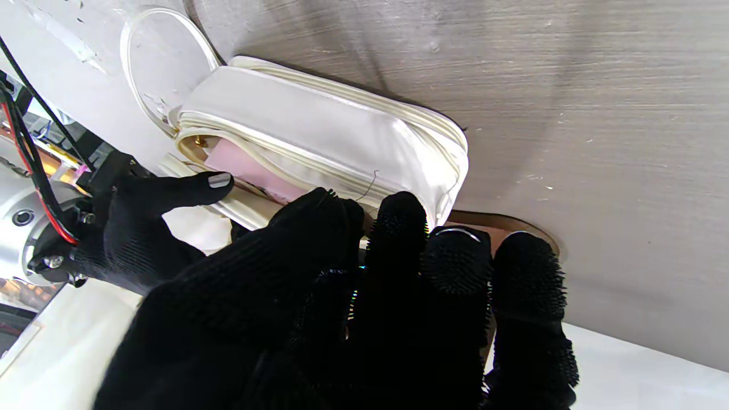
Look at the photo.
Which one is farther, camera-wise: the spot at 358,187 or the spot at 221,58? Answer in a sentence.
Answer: The spot at 221,58 is farther.
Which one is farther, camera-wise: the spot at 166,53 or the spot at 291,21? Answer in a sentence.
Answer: The spot at 166,53 is farther.
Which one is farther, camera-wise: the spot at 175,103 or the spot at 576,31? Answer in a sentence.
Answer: The spot at 175,103 is farther.
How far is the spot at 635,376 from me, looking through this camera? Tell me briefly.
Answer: 43 cm or so.
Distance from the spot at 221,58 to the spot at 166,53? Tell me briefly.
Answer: Looks like 9 cm.
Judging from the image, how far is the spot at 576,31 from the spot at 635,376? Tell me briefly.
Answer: Around 52 cm.
